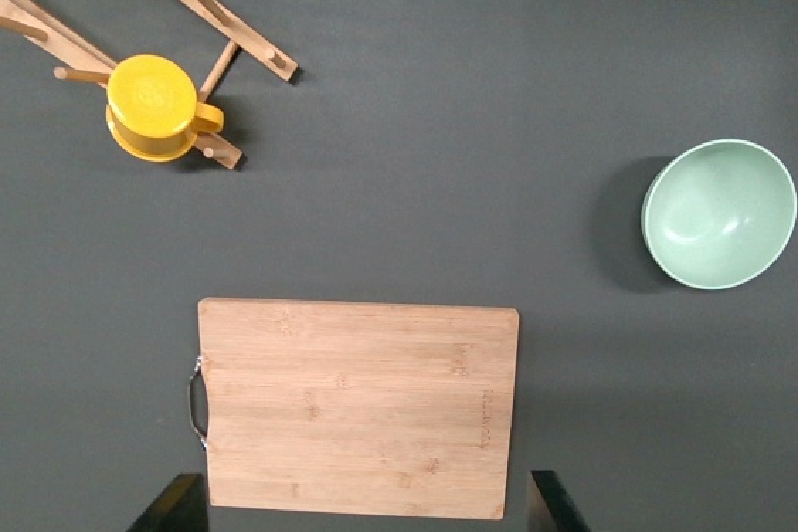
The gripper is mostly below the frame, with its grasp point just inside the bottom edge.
Input: fingers to the cutting board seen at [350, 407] how far
In inches, please. No need to be exact. Reply in plain English.
Output: About 17 inches from the cutting board.
